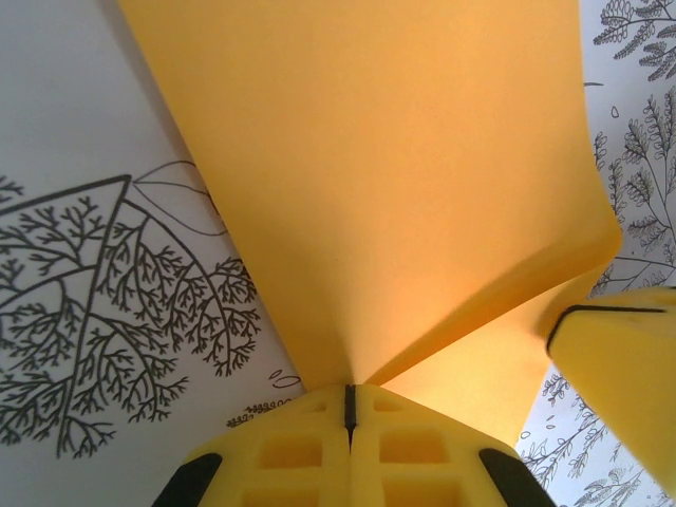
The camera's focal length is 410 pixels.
What is the depth value of point (x=391, y=80), in inches? Roughly is fine. Digits only. -> 3
Determine whether point (x=566, y=210) or the paper near (x=391, y=179) is closer to the camera. -> paper near (x=391, y=179)
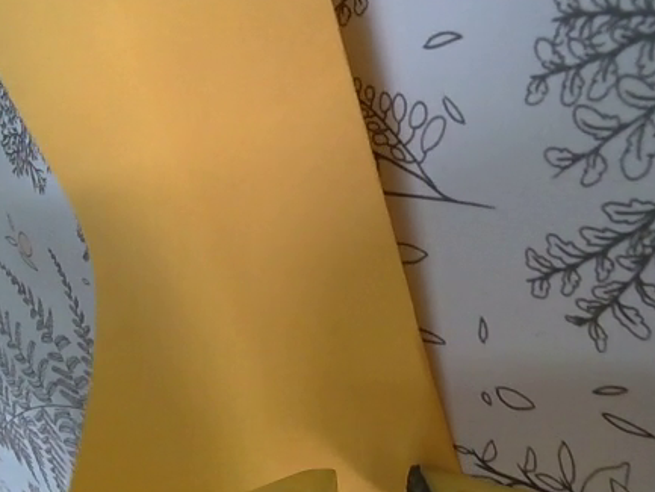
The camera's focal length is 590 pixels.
What is the depth value of the sheet near (x=221, y=208), in inches? Roughly is fine. Digits only. -> 4
Determine whether point (x=545, y=153) or point (x=226, y=84) is closer to the camera. -> point (x=545, y=153)
